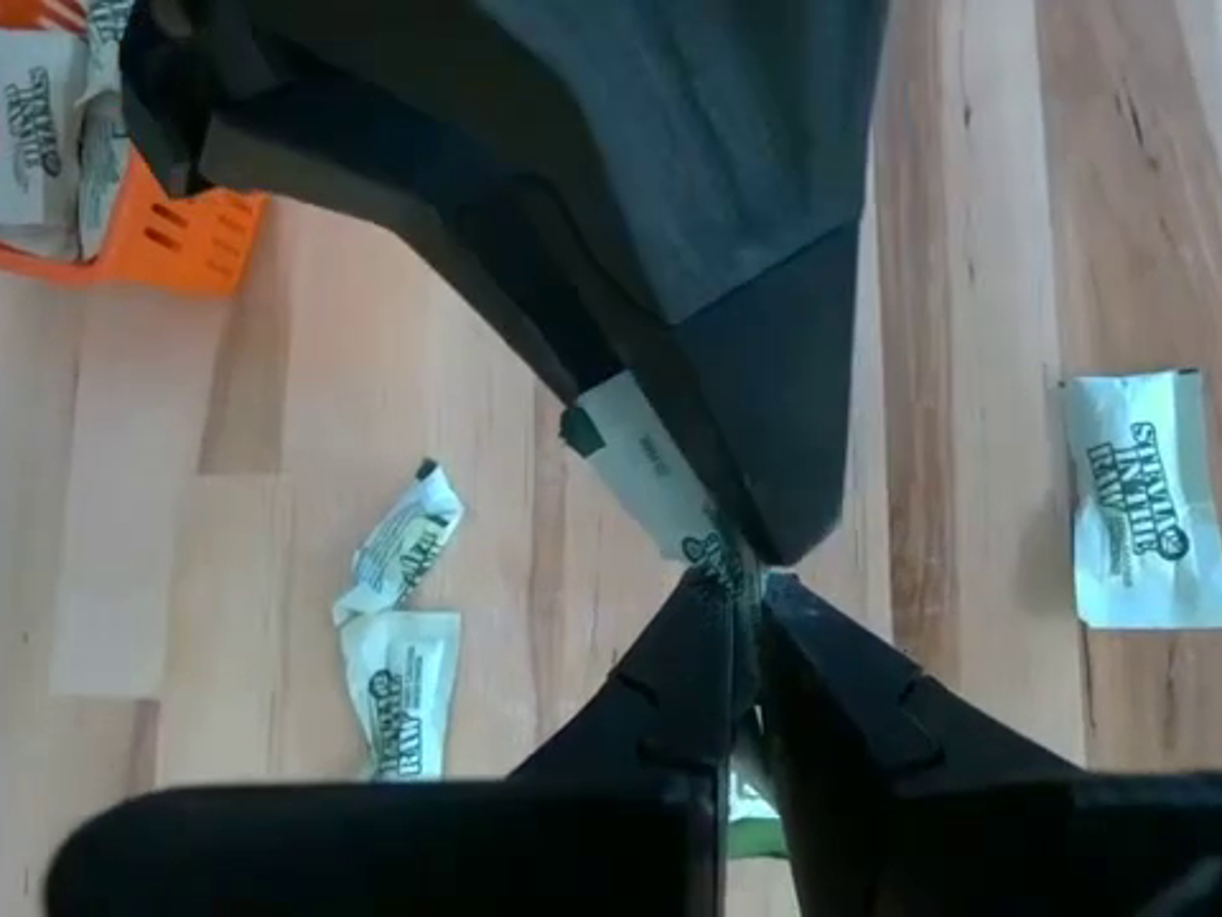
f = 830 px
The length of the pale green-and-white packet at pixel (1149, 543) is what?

~6 centimeters

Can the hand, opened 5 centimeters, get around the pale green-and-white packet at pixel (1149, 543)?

yes

